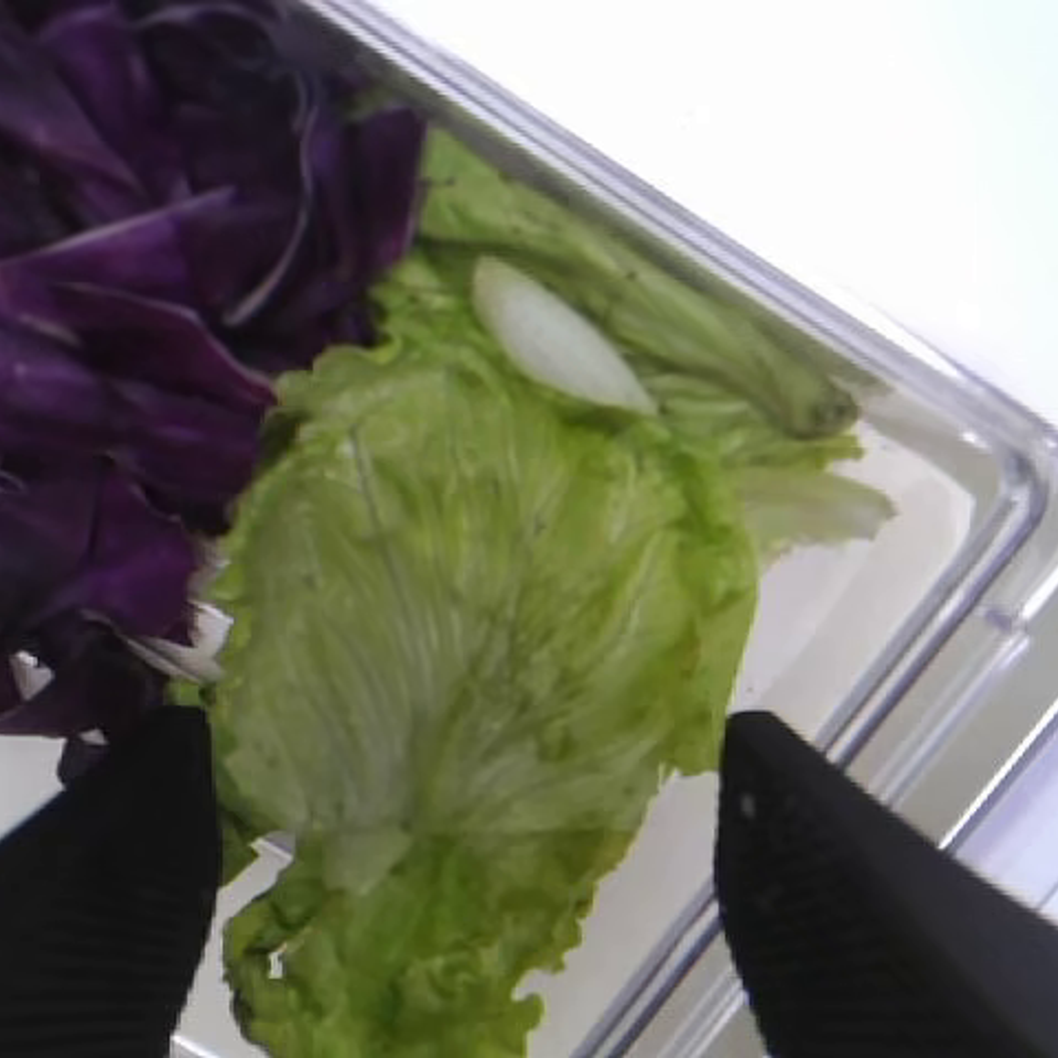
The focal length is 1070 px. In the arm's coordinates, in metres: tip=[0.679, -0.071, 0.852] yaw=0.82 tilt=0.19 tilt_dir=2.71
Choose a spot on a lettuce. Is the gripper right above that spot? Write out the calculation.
Lettuce: at (474, 664)
Where the gripper would land: (480, 676)
Offset right in the picture: about -0.001 m
Offset up in the picture: about 0.002 m
Picture right, in the arm's axes = (cos(yaw), sin(yaw)) = (cos(0.82), sin(0.82)) = (0.682, 0.731)
Picture up, in the arm's axes = (-sin(yaw), cos(yaw)) = (-0.731, 0.682)
Move = offset right * picture right + offset up * picture up = -0.001 * (0.682, 0.731) + 0.002 * (-0.731, 0.682) = (-0.002, 0.001) m
Target = tip + move = (0.679, -0.071) + (-0.002, 0.001) = (0.677, -0.070) m
Length of the move = sqrt((-0.002)^2 + 0.001^2) = 0.002 m
Lined up (within 0.02 m)? 0.002 < 0.02, so yes
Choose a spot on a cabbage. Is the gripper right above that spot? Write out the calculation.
Cabbage: at (3, 331)
Where the gripper would land: (480, 676)
Offset right in the picture: about -0.066 m
Offset up in the picture: about 0.048 m
Picture right, in the arm's axes = (cos(yaw), sin(yaw)) = (cos(0.82), sin(0.82)) = (0.682, 0.731)
Picture up, in the arm's axes = (-sin(yaw), cos(yaw)) = (-0.731, 0.682)
Move = offset right * picture right + offset up * picture up = -0.066 * (0.682, 0.731) + 0.048 * (-0.731, 0.682) = (-0.080, -0.016) m
Target = tip + move = (0.679, -0.071) + (-0.080, -0.016) = (0.599, -0.087) m
Length of the move = sqrt((-0.080)^2 + (-0.016)^2) = 0.082 m
Lined up (within 0.02 m)? 0.082 >= 0.02, so no
